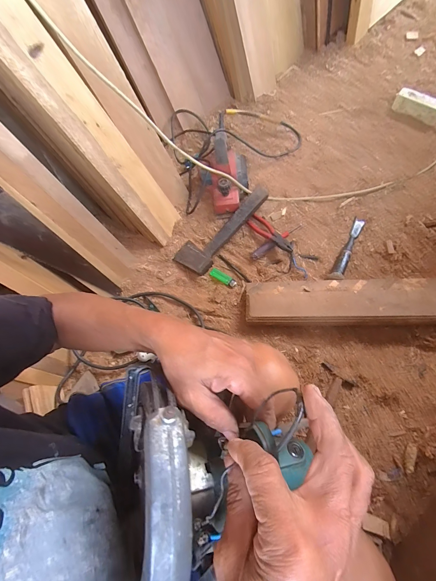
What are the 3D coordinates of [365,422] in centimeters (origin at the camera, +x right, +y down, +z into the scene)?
(35.1, 31.3, 58.3)

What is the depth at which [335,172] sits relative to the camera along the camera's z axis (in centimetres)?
88.9

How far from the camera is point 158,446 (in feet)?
0.65

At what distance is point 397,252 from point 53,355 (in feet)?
3.19

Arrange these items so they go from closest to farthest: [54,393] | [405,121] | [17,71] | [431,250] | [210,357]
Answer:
[210,357] → [17,71] → [54,393] → [431,250] → [405,121]

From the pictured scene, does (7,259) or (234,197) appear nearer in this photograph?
(7,259)

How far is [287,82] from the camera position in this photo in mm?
1078

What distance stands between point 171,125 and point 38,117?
19.40 inches

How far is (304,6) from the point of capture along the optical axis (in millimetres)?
1156

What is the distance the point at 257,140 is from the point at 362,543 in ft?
3.56

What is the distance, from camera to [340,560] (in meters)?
0.14

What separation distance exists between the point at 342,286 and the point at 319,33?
1.19 metres

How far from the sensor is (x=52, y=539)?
228 millimetres

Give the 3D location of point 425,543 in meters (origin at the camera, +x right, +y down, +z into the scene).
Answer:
(0.387, 0.474, 0.434)

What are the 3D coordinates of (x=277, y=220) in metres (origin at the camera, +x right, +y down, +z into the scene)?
(0.189, -0.213, 0.832)

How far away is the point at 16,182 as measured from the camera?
54.5 cm

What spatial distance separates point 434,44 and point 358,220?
0.95 meters

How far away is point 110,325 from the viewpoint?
31.7cm

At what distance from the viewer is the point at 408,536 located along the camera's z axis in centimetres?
46.6

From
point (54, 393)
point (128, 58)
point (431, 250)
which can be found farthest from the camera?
point (128, 58)

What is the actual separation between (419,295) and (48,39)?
93.7 cm

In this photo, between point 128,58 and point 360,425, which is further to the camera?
point 128,58

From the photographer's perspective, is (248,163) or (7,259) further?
(248,163)
